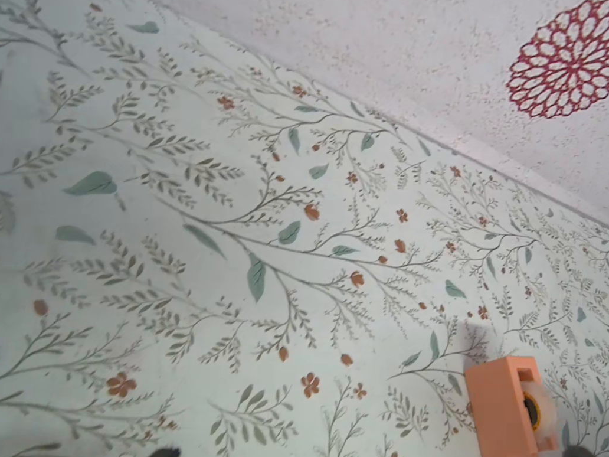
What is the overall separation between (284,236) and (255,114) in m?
0.121

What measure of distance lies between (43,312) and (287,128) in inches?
9.44

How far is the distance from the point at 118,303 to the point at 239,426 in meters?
0.108

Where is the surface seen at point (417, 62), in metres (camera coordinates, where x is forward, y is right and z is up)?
(0.467, 0.138, 0.188)

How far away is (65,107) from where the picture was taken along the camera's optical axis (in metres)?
0.328

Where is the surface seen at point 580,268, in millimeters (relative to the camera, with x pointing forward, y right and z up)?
(530, 419, -57)

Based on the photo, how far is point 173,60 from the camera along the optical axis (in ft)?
1.272

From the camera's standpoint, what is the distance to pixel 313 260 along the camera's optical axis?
0.350 metres

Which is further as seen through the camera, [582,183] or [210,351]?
[582,183]

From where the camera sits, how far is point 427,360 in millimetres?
351

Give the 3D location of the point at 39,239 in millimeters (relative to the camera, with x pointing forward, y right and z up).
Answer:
(282, -158, -7)

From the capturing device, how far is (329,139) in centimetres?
42.5

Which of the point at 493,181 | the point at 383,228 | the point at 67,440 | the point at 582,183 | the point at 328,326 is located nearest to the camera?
the point at 67,440

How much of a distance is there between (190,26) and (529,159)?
0.499 metres

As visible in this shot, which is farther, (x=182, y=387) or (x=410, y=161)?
(x=410, y=161)

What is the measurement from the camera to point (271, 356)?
29.9 cm

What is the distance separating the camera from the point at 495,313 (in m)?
0.411

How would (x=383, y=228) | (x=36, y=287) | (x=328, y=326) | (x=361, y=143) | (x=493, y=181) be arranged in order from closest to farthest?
(x=36, y=287), (x=328, y=326), (x=383, y=228), (x=361, y=143), (x=493, y=181)

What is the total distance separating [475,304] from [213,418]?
0.922 ft

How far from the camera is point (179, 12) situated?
0.424 metres

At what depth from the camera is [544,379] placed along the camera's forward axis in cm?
39.7

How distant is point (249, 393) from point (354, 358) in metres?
0.089

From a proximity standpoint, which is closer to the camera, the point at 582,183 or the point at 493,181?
the point at 493,181
